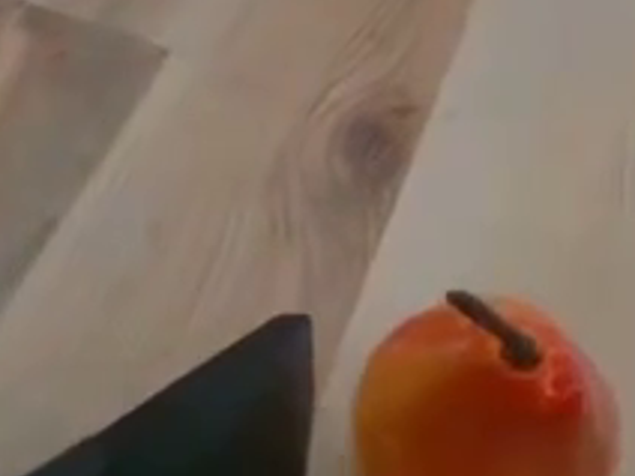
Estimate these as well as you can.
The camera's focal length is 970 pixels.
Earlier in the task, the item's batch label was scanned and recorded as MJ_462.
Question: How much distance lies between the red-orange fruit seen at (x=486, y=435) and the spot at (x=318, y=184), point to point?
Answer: 2.4 inches

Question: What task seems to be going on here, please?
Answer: The gripper seems to be moving near a red-orange fruit, perhaps to pick it up.

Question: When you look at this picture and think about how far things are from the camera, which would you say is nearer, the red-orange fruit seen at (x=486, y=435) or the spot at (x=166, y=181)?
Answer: the red-orange fruit seen at (x=486, y=435)

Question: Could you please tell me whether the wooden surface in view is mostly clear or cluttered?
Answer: The wooden surface is mostly clear.

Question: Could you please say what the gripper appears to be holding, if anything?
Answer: Nothing that can be seen

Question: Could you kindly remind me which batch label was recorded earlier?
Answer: MJ_462

